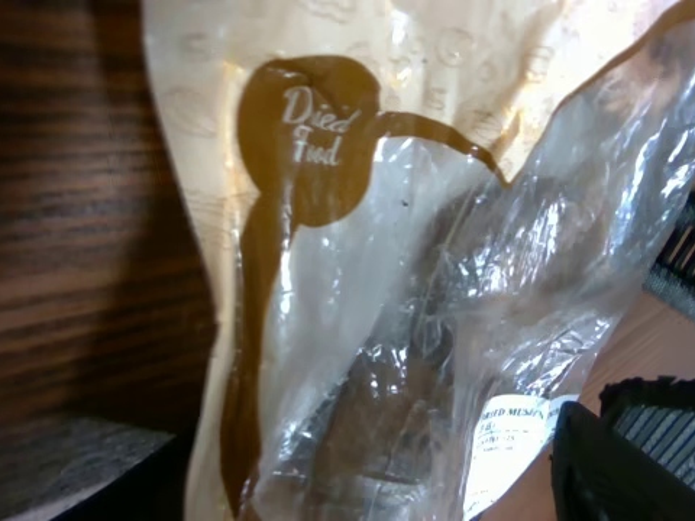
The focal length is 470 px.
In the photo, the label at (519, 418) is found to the right of the gripper.
